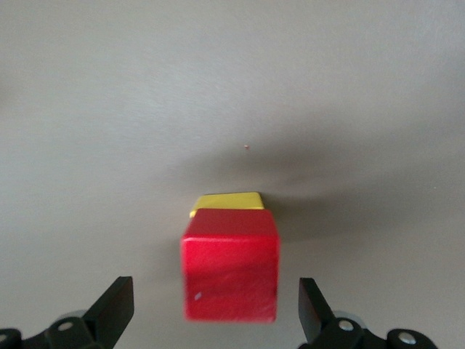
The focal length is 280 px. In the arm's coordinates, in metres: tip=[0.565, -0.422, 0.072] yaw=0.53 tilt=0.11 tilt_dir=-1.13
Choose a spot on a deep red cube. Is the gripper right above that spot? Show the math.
Deep red cube: pixel (231, 273)
Where the gripper would land: (217, 284)
Gap right in the image ≈ 0.009 m
Gap up in the image ≈ 0.016 m
Image right, in the arm's axes = (cos(yaw), sin(yaw)) = (cos(0.53), sin(0.53)) = (0.863, 0.506)
Image up, in the arm's axes = (-sin(yaw), cos(yaw)) = (-0.506, 0.863)
Move = gap right * image right + gap up * image up = 0.009 * (0.863, 0.506) + 0.016 * (-0.506, 0.863) = (0.000, 0.018) m
Goal = tip + move = (0.565, -0.422) + (0.000, 0.018) = (0.565, -0.404) m
Length of the move = sqrt(0.000^2 + 0.018^2) = 0.018 m
Lined up (within 0.02 m)? 0.018 < 0.02, so yes
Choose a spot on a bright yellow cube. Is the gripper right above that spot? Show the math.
Bright yellow cube: pixel (229, 200)
Where the gripper would land: (217, 284)
Gap right in the image ≈ 0.007 m
Gap up in the image ≈ 0.031 m
Image right, in the arm's axes = (cos(yaw), sin(yaw)) = (cos(0.53), sin(0.53)) = (0.863, 0.506)
Image up, in the arm's axes = (-sin(yaw), cos(yaw)) = (-0.506, 0.863)
Move = gap right * image right + gap up * image up = 0.007 * (0.863, 0.506) + 0.031 * (-0.506, 0.863) = (-0.010, 0.030) m
Goal = tip + move = (0.565, -0.422) + (-0.010, 0.030) = (0.555, -0.392) m
Length of the move = sqrt((-0.010)^2 + 0.030^2) = 0.032 m
Lined up (within 0.02 m)? 0.032 >= 0.02, so no
